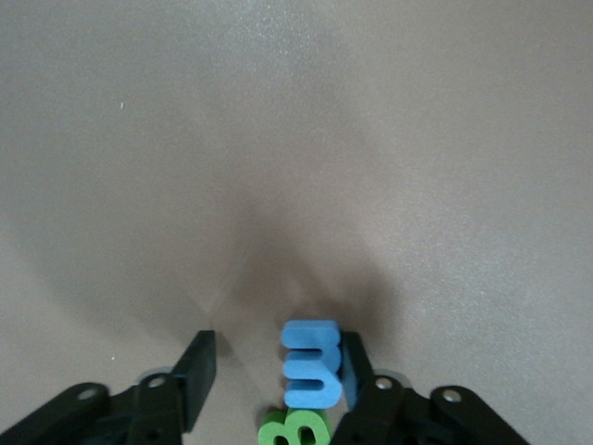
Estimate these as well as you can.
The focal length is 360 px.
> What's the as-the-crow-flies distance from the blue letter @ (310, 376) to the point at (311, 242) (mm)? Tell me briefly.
Measured point to point, the blue letter @ (310, 376) and the point at (311, 242) are 54 mm apart.
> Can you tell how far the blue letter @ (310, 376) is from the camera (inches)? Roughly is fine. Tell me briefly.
From where the picture was taken, the blue letter @ (310, 376) is about 6 in away.
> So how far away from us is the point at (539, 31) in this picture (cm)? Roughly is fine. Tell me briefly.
The point at (539, 31) sits 13 cm from the camera.
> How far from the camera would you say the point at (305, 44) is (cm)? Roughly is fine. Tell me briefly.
In camera coordinates, the point at (305, 44) has a depth of 13 cm.
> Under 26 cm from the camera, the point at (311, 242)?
Yes
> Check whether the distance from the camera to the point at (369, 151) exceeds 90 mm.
Yes
